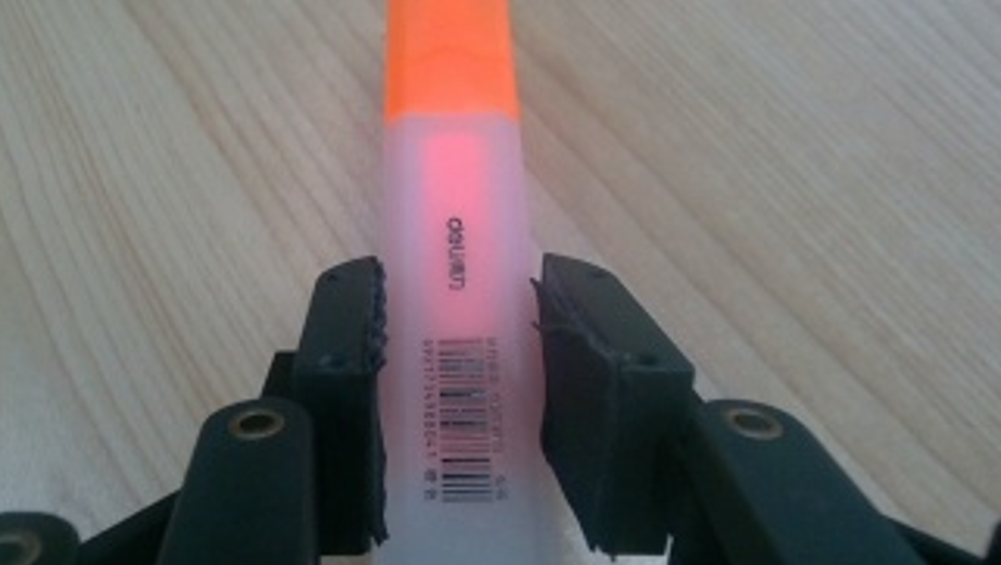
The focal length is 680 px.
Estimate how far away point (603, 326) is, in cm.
7.4
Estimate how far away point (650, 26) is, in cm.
16.3
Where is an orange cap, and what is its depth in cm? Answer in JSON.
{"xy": [450, 39], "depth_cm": 10.7}
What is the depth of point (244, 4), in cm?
17.6
